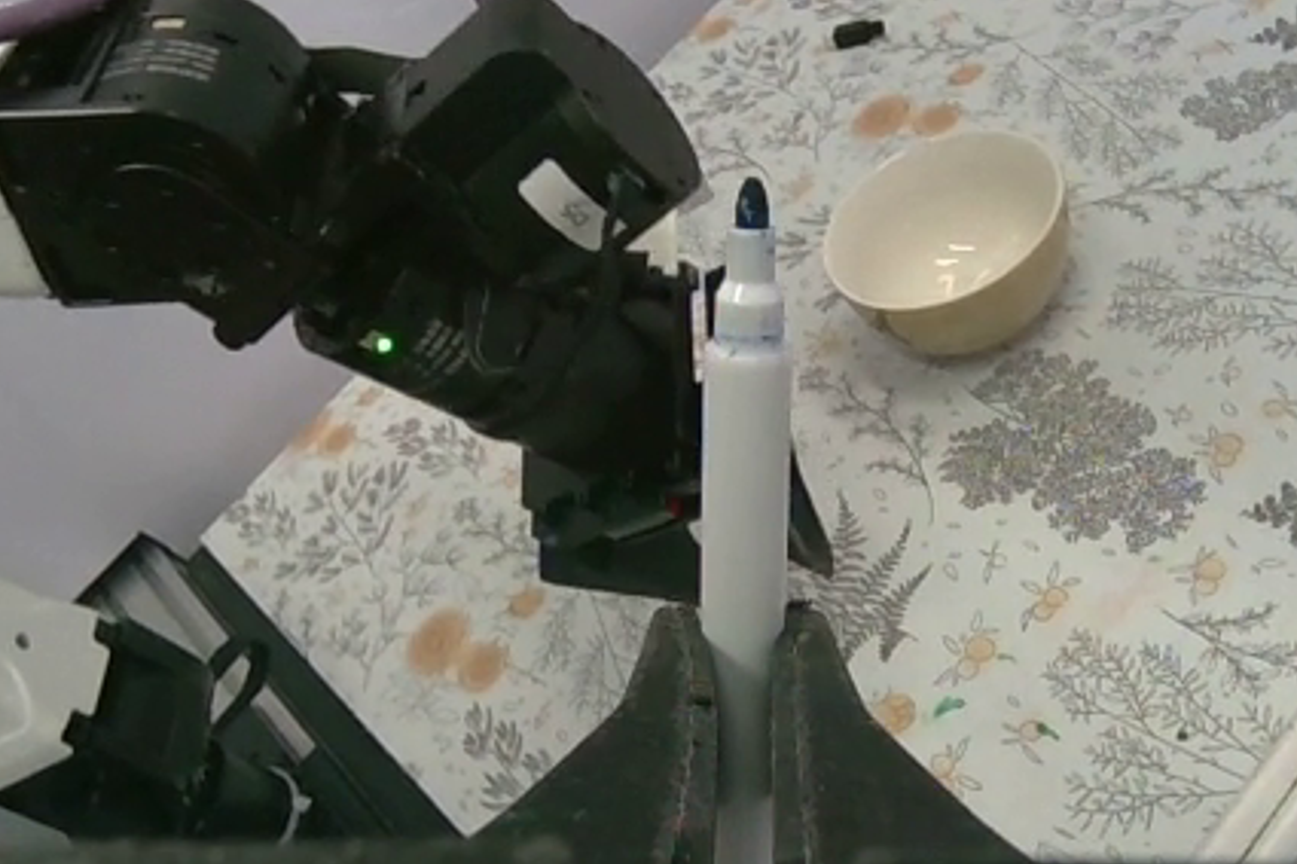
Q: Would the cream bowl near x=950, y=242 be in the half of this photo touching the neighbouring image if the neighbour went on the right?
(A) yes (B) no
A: A
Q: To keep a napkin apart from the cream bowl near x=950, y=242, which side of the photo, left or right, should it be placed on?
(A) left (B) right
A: A
